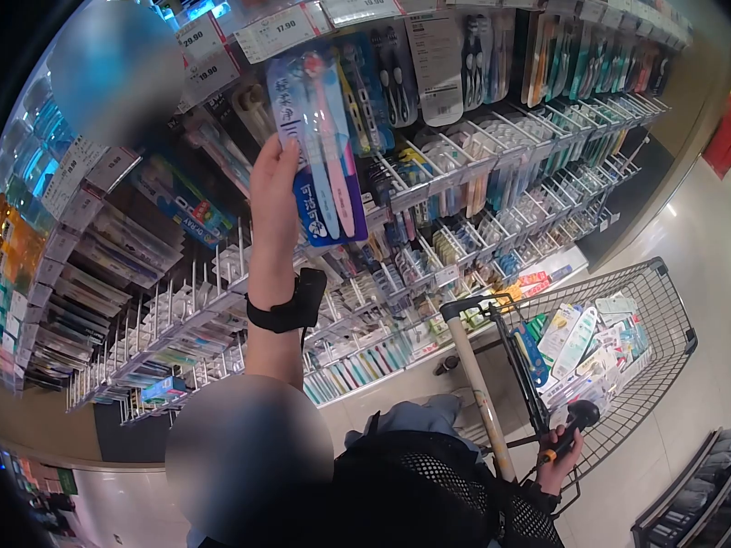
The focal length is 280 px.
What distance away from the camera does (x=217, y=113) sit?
24.7 cm

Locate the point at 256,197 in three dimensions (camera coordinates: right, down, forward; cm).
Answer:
(-10.0, -6.9, 23.4)

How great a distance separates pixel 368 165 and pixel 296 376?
380 millimetres

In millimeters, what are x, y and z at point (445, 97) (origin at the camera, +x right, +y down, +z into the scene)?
(122, -286, 374)

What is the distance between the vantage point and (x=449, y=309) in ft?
1.665

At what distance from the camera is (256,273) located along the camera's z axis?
0.887 ft

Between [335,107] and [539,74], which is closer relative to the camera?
[335,107]

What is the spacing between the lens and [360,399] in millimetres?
1371

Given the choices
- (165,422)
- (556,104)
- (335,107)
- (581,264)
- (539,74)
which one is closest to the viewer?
(335,107)

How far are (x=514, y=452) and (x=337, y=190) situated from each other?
153.1cm

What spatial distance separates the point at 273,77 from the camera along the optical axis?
0.198 m

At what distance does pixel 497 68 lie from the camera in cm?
35.4

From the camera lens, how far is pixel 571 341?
60.9 centimetres

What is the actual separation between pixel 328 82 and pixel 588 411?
61.6 cm

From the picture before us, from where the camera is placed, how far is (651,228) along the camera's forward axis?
131.4 centimetres

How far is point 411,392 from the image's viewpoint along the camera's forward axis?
1300 millimetres

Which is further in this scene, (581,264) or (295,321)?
(581,264)

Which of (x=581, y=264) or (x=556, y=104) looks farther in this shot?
(x=581, y=264)

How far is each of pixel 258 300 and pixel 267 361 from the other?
0.084 meters

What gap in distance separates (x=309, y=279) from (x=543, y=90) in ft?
1.775

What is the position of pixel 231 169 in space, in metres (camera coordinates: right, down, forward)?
(-0.177, -0.136, 0.319)

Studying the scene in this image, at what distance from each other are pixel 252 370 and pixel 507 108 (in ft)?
2.243

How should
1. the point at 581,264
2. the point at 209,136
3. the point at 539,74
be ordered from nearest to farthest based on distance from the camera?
the point at 209,136 < the point at 539,74 < the point at 581,264
